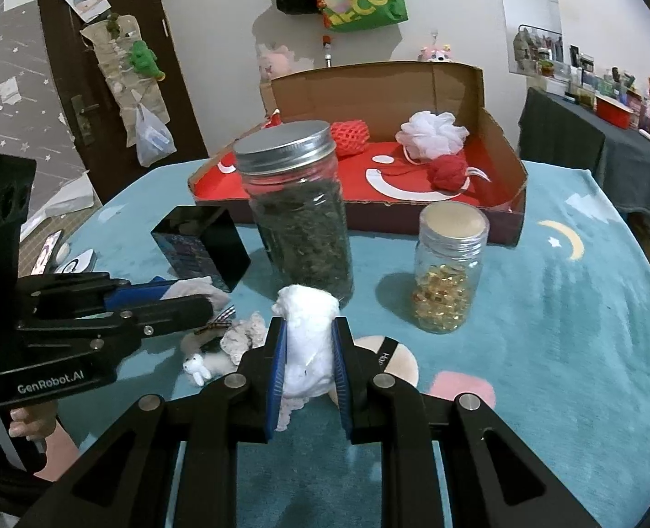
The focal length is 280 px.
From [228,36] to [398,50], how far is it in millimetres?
870

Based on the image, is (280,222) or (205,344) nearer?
(280,222)

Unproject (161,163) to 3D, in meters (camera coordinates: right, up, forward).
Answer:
(-0.882, 0.540, 1.272)

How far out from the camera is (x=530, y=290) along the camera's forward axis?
18.1 centimetres

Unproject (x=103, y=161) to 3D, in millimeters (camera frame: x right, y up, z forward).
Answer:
(-1021, 472, 948)

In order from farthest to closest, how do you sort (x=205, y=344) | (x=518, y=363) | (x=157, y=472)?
(x=205, y=344), (x=518, y=363), (x=157, y=472)

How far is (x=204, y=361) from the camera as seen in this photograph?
168mm

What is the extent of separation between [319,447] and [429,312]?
0.10m

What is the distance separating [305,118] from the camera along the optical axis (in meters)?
0.45

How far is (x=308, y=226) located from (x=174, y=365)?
0.483 feet

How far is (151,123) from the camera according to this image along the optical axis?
41.17 inches

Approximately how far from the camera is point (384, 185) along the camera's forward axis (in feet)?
1.06

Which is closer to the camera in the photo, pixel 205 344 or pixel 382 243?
pixel 205 344

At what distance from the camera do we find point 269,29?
982mm

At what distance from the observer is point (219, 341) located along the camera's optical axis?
0.19 meters

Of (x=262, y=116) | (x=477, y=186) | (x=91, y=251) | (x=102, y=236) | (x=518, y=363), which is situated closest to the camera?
(x=518, y=363)

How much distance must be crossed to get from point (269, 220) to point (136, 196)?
513 millimetres

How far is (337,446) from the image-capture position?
0.432 ft

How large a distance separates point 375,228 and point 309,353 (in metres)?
0.17

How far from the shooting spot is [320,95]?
1.350ft

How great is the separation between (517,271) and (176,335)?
0.29 m

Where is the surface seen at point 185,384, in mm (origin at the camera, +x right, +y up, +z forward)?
(-98, -87, 171)

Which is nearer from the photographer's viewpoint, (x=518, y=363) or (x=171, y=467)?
(x=171, y=467)
